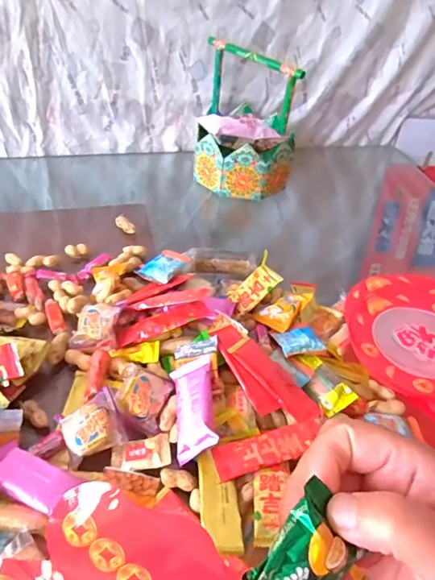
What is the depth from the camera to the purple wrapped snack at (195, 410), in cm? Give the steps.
Edge pixels: (191, 361), (198, 455)
Real span across the view: about 9.0 cm
Apparent span = sqrt((198 - 191)^2 + (455 - 361)^2) = 94 px
Focal length: about 460 px
Distance = focal length * real span / apparent span = 460 * 9.0 / 94 = 44.0 cm
